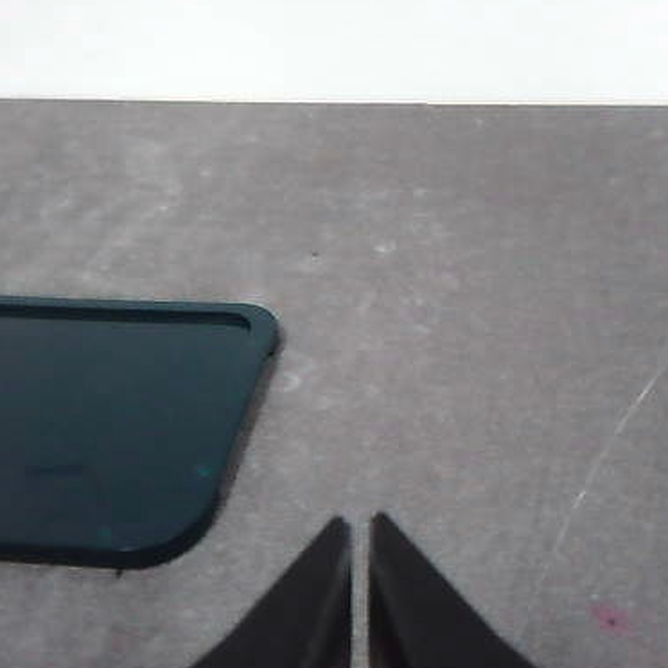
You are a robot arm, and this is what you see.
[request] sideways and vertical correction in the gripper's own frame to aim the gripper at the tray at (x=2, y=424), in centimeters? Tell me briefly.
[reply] You'd move 14.5 cm left and 7.7 cm down.
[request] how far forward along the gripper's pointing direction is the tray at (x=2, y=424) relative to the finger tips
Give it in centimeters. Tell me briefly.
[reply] Around 19.5 cm forward.
